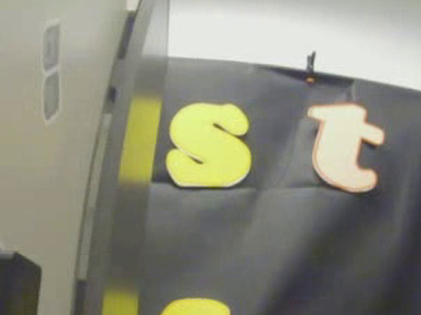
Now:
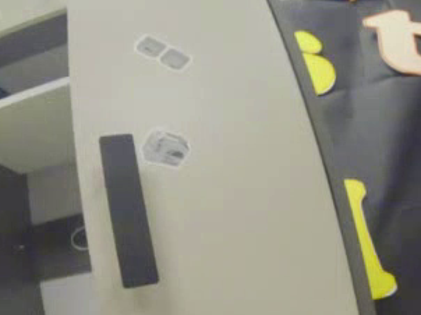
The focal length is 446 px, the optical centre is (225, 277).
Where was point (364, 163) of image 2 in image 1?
[240, 284]
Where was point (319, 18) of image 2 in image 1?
[261, 94]
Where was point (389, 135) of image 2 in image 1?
[284, 256]
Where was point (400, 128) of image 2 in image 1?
[300, 250]
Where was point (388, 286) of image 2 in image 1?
out of view
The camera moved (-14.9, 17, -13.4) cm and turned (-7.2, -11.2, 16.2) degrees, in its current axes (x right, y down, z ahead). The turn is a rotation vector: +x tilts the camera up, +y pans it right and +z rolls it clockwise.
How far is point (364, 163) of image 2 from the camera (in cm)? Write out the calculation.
Match in image 1: (240, 284)
Lens distortion: too large to triangulate
Depth by eye ≈ 96.8 cm
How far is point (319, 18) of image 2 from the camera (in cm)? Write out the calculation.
Match in image 1: (261, 94)
Lens distortion: too large to triangulate
Depth by eye ≈ 102.1 cm
